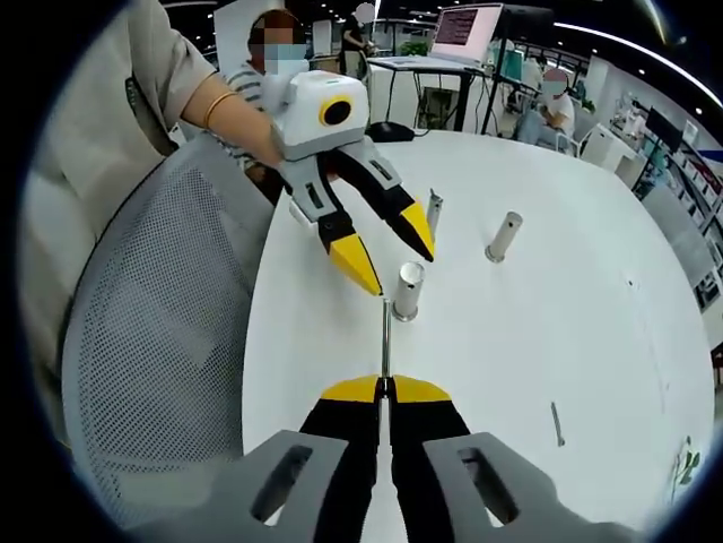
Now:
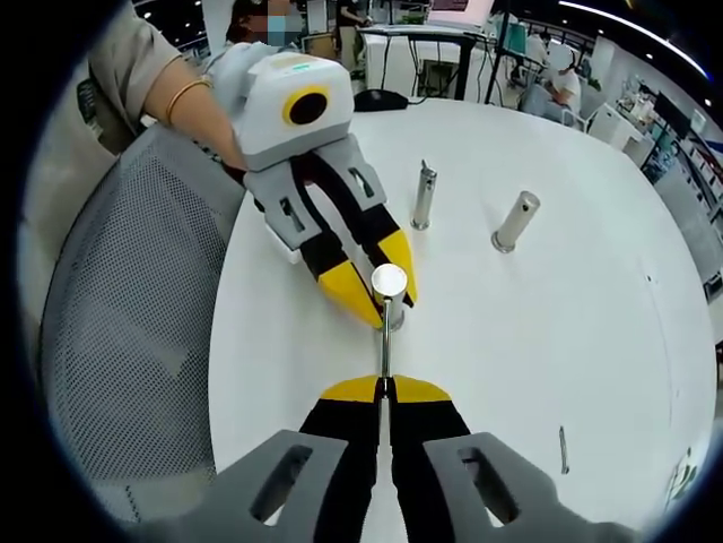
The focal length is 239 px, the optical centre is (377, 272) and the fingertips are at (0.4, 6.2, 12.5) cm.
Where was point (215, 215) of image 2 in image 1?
[246, 224]
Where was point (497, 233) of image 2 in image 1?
[490, 247]
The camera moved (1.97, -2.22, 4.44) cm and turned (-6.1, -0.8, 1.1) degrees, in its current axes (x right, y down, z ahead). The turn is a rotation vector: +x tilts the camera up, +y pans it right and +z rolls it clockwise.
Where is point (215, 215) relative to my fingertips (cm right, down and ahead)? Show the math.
Same point in image 1: (246, 224)
Lens distortion: too large to triangulate
Estimated depth ≈ 22.4 cm
Right of the camera ≈ -18.8 cm
Down from the camera ≈ -6.6 cm
From the fingertips = (right, down, depth) − fingertips = (-18.8, -6.6, 22.4) − (0.4, 6.2, 12.5) = (-19.2, -12.8, 9.9) cm
Is that point where the fingertips would close? no
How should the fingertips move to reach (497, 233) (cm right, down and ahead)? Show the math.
Same point in image 1: (490, 247)
Lens distortion: too large to triangulate
Estimated depth ≈ 21.4 cm
Right of the camera ≈ 11.9 cm
Down from the camera ≈ -3.9 cm
From the fingertips = (right, down, depth) − fingertips = (11.9, -3.9, 21.4) − (0.4, 6.2, 12.5) = (11.5, -10.1, 8.9) cm
Is that point where the fingertips would close? no
